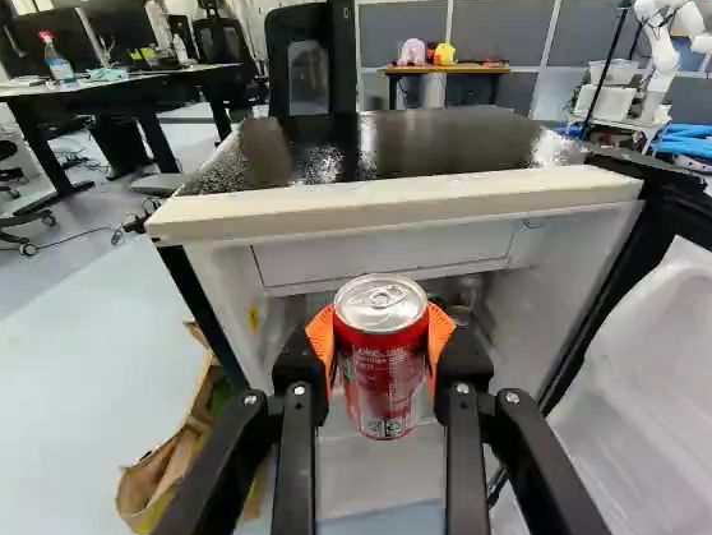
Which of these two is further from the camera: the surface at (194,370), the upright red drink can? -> The surface at (194,370)
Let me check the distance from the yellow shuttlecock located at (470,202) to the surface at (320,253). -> Not in this picture
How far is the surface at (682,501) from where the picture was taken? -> 9.2 inches
